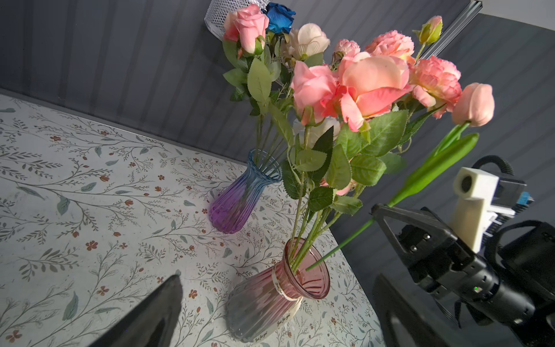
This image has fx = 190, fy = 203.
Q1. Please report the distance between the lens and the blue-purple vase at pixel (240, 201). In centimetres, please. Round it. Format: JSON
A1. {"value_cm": 49}

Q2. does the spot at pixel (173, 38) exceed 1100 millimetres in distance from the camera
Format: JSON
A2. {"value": false}

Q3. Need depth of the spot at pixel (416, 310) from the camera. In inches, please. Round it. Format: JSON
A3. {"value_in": 3}

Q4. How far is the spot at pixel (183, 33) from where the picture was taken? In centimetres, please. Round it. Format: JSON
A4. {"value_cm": 49}

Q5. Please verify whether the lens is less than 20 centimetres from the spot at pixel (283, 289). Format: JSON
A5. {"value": false}

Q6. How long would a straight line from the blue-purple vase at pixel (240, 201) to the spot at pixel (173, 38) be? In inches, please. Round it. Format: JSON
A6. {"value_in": 16}

